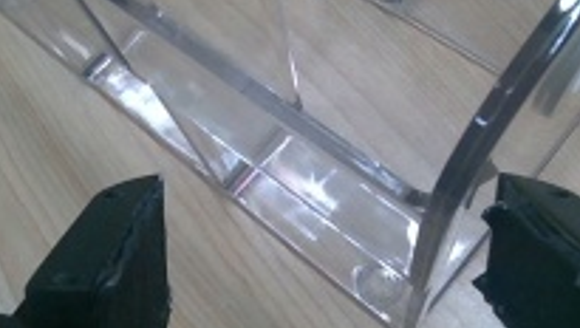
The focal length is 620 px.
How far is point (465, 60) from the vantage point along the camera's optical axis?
228mm

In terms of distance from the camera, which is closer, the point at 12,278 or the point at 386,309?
the point at 386,309

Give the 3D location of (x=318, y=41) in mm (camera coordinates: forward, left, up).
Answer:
(240, -11, 48)

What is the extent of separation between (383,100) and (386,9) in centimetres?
4.0

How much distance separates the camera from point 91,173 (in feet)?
0.754

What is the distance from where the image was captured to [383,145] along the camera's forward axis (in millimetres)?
218

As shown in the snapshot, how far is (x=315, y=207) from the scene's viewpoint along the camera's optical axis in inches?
8.37

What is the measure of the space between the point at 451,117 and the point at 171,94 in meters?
0.104

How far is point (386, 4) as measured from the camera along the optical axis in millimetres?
243

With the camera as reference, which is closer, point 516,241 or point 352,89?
point 516,241

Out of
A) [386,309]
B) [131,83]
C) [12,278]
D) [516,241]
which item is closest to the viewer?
[516,241]

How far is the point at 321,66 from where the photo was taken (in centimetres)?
23.6

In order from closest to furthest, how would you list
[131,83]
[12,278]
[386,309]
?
[386,309] < [12,278] < [131,83]

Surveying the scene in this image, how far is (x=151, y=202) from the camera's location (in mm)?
93

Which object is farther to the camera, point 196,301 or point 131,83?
point 131,83

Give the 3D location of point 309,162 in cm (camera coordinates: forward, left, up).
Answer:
(22.0, -0.7, 0.0)

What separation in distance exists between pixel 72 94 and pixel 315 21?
4.00 inches

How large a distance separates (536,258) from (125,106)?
18.7cm

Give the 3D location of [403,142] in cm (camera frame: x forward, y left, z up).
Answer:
(21.8, -4.0, 0.7)

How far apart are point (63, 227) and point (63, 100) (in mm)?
55

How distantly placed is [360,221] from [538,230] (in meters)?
0.123

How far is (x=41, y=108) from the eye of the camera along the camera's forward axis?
0.245 meters

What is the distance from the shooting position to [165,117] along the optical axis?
235mm
